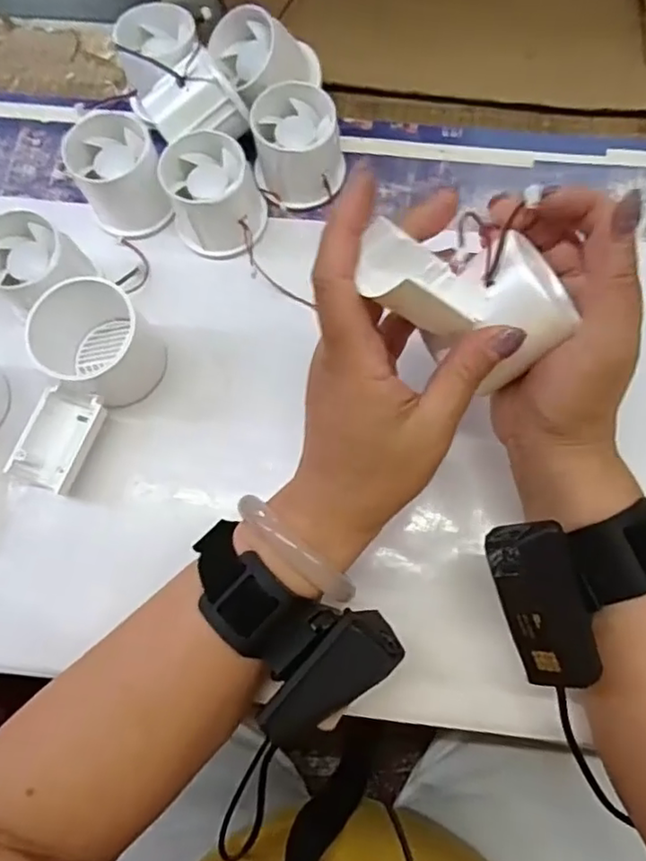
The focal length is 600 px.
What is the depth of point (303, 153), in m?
0.357
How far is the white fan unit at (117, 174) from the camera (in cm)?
37.6
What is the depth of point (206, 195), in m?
0.351
